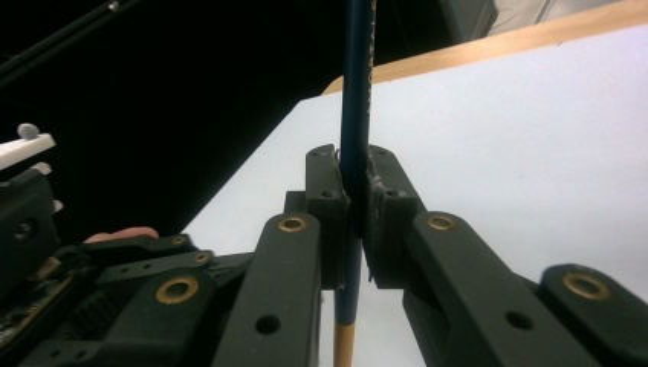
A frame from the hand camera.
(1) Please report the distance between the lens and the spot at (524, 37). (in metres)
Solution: Roughly 0.399 metres.
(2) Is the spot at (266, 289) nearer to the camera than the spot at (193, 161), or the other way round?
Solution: The spot at (266, 289) is closest.
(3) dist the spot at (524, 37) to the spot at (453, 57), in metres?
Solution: Somewhere around 0.086 metres.
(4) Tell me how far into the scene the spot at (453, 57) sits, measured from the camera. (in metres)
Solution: Estimated at 0.455 metres.
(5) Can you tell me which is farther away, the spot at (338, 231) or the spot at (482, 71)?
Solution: The spot at (482, 71), by depth.
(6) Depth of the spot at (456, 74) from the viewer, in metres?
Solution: About 0.387 metres from the camera.
